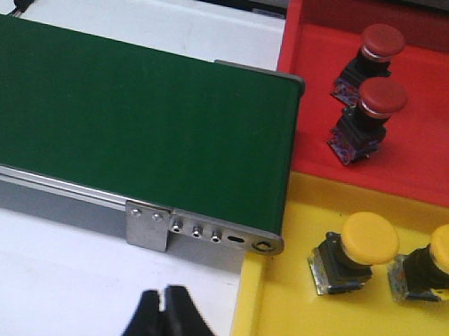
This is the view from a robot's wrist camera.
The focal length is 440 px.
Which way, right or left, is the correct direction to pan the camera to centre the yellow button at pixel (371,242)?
right
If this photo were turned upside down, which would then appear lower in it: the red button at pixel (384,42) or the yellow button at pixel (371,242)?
the red button
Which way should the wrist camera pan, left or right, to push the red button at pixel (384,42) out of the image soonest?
left
